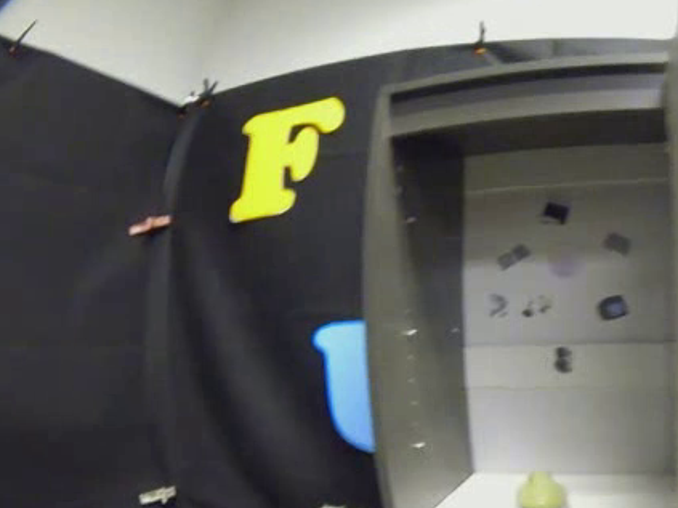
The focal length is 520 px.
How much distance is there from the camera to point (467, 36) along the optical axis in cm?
118.0

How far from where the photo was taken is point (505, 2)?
3.847ft

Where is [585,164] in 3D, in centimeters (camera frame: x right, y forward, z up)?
(38.1, 78.5, 17.9)

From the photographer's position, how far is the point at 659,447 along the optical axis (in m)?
0.616

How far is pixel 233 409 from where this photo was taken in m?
1.098

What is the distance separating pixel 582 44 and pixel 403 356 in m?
0.837

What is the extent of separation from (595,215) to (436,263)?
26.7 centimetres

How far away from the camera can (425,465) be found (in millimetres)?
638

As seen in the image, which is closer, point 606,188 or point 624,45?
point 606,188

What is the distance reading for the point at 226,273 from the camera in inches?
47.40

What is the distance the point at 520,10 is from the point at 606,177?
0.678 meters

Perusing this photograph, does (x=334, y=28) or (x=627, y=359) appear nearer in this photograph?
(x=627, y=359)

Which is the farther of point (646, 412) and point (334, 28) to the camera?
point (334, 28)

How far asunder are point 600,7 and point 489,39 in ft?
0.908

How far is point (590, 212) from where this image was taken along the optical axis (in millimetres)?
765

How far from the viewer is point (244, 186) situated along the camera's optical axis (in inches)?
48.28

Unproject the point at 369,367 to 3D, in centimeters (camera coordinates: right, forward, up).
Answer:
(3.3, 59.2, -14.5)

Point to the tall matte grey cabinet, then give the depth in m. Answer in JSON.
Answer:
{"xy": [412, 337], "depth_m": 0.674}
